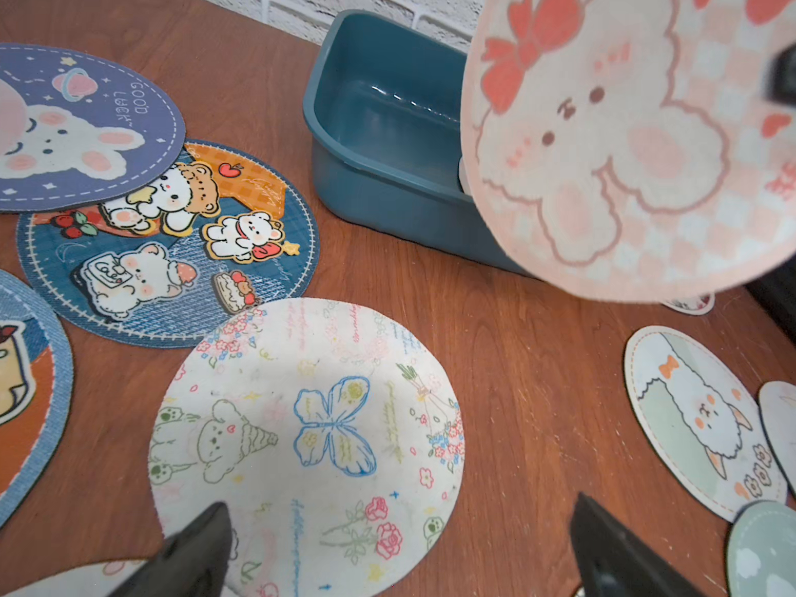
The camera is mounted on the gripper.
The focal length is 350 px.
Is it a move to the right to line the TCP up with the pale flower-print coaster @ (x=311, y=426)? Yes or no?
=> No
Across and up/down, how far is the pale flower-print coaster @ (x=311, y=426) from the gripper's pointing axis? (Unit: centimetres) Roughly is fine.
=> Aligning the claw with the pale flower-print coaster @ (x=311, y=426) in the end effector's frame takes 6 centimetres left and 6 centimetres down.
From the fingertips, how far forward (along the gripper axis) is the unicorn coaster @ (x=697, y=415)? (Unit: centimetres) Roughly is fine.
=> Something like 18 centimetres.
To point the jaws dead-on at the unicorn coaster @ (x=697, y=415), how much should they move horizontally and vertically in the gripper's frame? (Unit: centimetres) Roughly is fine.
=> The in-plane displacement from the gripper axis to the unicorn coaster @ (x=697, y=415) amounts to 27 centimetres right and 14 centimetres down.
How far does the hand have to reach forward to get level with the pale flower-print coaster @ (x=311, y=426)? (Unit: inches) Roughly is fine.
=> 4 inches from the fingertips.
